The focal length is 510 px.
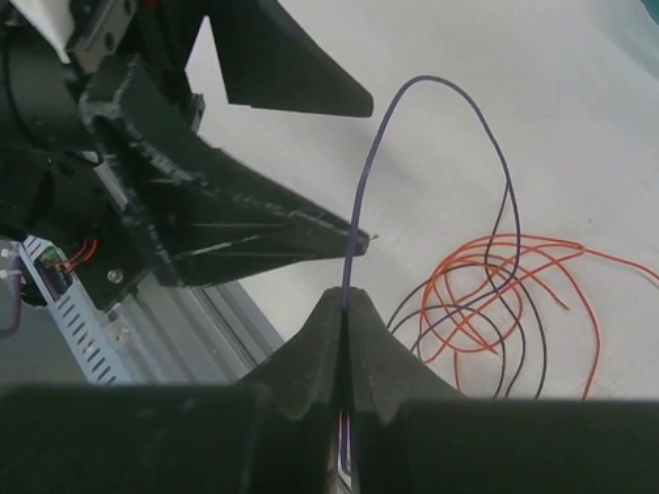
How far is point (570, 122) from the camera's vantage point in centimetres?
37.0

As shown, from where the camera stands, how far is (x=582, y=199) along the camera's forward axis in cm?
35.4

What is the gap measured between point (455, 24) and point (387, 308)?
24.5 centimetres

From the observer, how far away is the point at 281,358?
94mm

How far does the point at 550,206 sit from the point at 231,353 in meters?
0.274

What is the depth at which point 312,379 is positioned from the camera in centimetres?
8.4

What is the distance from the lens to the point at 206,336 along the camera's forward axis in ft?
1.428

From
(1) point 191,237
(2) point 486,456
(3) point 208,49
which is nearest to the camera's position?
(2) point 486,456

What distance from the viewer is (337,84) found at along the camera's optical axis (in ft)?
0.844

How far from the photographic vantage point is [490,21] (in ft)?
1.356

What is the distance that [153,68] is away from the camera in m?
0.212

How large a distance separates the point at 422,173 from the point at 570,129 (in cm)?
11.3

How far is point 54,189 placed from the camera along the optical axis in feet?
1.461

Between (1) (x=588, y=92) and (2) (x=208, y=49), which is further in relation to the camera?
(2) (x=208, y=49)

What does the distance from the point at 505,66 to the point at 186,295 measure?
327 millimetres

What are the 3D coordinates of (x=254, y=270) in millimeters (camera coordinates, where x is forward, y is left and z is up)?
(216, 31, -10)

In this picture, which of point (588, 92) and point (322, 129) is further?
point (322, 129)

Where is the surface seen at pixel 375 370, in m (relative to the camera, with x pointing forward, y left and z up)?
(0.088, -0.008, -0.021)

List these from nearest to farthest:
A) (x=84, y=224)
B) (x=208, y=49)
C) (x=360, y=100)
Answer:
1. (x=360, y=100)
2. (x=84, y=224)
3. (x=208, y=49)

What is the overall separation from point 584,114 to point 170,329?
376 millimetres

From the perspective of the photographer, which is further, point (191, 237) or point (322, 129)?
point (322, 129)

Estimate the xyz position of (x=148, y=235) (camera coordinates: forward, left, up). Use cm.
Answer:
(18.2, 6.4, 0.4)

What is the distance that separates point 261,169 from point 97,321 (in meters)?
0.207
